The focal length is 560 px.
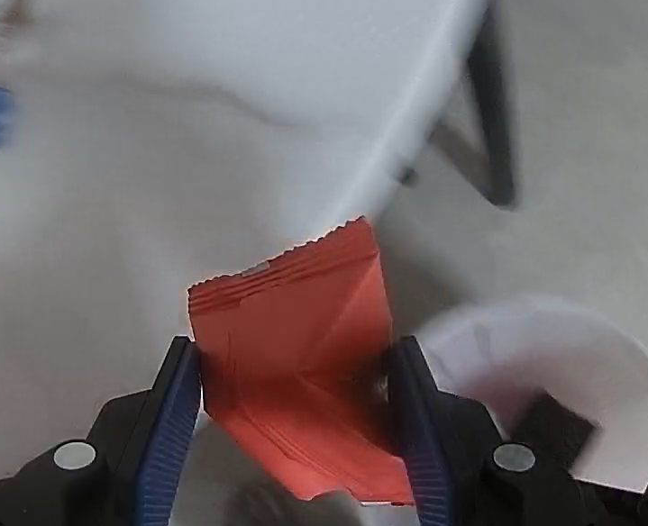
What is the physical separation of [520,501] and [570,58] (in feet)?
3.872

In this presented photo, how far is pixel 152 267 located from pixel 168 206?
0.031 meters

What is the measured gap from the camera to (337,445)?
113mm

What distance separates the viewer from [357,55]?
25.4 cm

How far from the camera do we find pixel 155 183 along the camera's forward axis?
263 mm

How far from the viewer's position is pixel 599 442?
18.90 inches

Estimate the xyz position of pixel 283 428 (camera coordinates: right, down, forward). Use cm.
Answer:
(-0.8, 3.5, 11.4)

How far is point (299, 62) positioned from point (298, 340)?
0.624ft

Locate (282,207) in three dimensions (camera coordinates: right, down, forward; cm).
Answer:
(-1.8, -2.4, 23.9)

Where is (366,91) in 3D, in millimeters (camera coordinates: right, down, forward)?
(20, -78, 246)

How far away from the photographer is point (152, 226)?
0.836 ft

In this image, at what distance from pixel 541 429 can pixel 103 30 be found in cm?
53.5

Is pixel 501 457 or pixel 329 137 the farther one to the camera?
pixel 329 137

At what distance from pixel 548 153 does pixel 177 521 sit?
98.8 cm

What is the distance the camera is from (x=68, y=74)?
1.030 feet

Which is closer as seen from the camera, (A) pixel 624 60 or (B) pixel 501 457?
(B) pixel 501 457

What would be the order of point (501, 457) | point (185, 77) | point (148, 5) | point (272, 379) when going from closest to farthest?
point (501, 457) < point (272, 379) < point (185, 77) < point (148, 5)

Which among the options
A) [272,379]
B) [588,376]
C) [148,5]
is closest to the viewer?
[272,379]

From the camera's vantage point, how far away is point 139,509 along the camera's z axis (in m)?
0.073

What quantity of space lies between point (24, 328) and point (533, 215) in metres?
0.896

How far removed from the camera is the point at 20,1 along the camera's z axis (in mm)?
325

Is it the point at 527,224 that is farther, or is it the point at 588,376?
the point at 527,224

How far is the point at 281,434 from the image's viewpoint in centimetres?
11.5
